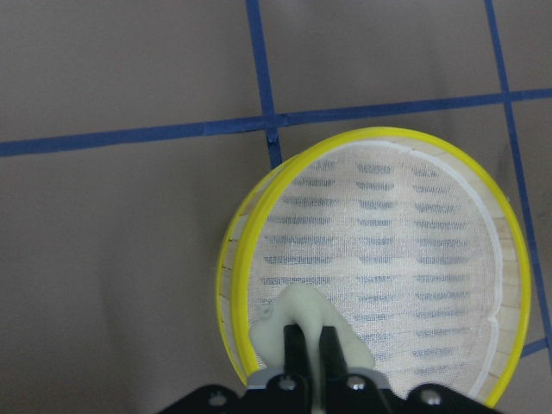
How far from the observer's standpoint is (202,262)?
28.2 centimetres

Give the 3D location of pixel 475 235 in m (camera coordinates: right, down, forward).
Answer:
(0.150, 0.023, 0.305)

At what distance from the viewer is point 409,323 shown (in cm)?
29.5

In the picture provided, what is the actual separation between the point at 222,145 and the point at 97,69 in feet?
0.317

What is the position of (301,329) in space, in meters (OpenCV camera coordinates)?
(0.008, 0.048, 0.155)

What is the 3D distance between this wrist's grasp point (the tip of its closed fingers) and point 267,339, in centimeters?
1.7

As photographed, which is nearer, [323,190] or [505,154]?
[323,190]

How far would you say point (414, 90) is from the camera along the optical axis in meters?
0.349

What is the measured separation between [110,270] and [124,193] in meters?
0.052

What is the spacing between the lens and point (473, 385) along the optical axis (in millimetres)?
292

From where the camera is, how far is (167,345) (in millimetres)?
271

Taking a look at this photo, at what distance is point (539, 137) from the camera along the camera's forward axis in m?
0.395

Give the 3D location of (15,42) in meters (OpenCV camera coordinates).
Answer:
(-0.169, -0.105, 0.253)

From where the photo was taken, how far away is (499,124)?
379mm

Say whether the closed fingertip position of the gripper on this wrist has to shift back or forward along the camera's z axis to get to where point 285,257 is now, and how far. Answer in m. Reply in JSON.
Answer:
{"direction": "forward", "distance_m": 0.108}

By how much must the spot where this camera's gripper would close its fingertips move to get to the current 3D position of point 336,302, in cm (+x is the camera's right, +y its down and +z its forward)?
(2.8, 0.9, 11.9)

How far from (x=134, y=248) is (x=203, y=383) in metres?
0.105

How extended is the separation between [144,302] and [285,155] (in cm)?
14.5

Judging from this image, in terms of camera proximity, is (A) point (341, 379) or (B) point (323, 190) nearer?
(A) point (341, 379)

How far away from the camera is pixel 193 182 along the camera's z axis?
0.929 feet

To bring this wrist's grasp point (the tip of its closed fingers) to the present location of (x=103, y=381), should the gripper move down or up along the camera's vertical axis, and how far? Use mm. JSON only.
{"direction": "down", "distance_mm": 55}

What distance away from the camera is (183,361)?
274 mm

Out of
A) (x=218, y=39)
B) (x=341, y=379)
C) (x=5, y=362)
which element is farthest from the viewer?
(x=218, y=39)

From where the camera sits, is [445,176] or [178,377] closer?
[178,377]

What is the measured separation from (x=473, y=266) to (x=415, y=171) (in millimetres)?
89

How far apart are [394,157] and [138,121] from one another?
0.182m

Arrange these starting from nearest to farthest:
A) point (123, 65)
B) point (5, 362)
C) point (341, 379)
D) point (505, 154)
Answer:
point (341, 379) → point (5, 362) → point (123, 65) → point (505, 154)
